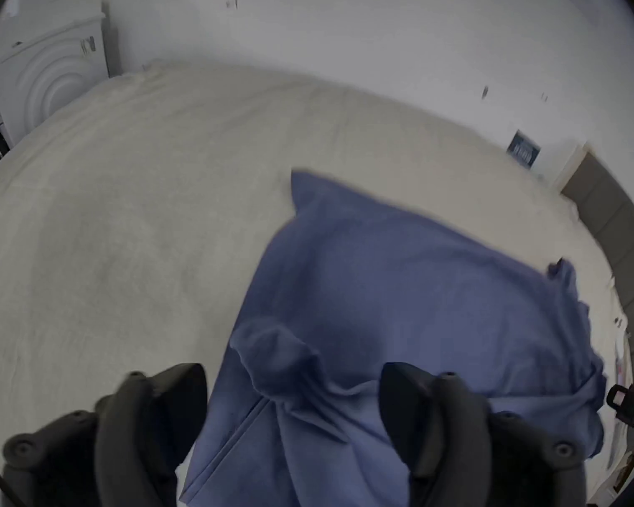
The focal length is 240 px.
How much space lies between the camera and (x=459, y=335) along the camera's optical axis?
0.191m

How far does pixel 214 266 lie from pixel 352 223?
13.3cm

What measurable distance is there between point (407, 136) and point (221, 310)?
47.7 centimetres

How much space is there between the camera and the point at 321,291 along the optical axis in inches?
7.27

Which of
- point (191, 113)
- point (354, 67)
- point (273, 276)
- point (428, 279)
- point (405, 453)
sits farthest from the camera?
point (354, 67)

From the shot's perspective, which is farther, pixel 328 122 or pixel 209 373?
pixel 328 122

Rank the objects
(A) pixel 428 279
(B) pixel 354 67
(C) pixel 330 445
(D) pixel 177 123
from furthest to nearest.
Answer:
(B) pixel 354 67 > (D) pixel 177 123 > (A) pixel 428 279 > (C) pixel 330 445

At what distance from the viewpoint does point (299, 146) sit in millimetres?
306

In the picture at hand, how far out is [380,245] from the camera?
0.736 feet

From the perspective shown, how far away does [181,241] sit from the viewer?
0.185 meters

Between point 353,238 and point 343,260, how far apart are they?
0.028 metres

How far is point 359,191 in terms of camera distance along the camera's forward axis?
0.862 feet

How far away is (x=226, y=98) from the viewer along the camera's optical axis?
38.8 cm

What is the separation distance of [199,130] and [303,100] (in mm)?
253

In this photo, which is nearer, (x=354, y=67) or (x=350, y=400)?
(x=350, y=400)

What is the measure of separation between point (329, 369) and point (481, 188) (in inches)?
17.58

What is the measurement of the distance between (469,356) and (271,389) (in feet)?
0.593

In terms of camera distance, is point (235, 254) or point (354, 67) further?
point (354, 67)

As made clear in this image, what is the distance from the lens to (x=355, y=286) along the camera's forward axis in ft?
0.638

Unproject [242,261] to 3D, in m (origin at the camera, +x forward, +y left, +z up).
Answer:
(0.188, 0.061, -0.007)

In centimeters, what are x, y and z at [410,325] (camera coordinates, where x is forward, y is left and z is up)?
(18.6, -8.0, -6.0)

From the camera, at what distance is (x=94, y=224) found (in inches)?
6.72

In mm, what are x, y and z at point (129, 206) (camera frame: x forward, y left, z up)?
(193, 195, 51)
